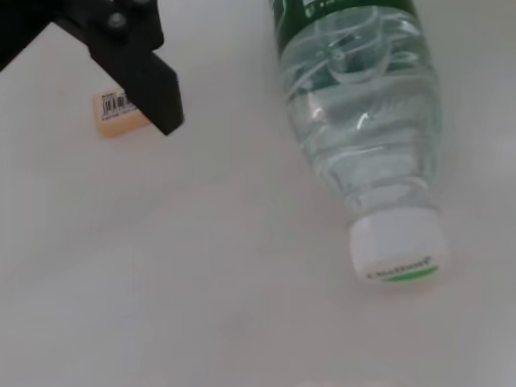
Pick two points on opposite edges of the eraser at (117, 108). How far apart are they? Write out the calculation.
Physical size ≈ 2.2 cm
Endpoints: (112, 92), (126, 133)
Size in the image = √((126 - 112)² + (133 - 92)²) = 43 px
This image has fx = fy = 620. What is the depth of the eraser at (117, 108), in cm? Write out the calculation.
Distance = focal length · physical size / size in the image = 620 · 2.2 / 43 = 31.7 cm
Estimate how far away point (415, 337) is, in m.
0.232
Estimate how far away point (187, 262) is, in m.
0.272
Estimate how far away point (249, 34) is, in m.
0.325
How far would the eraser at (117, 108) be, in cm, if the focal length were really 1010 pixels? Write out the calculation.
Distance = focal length · physical size / size in the image = 1010 · 2.2 / 43 = 51.7 cm
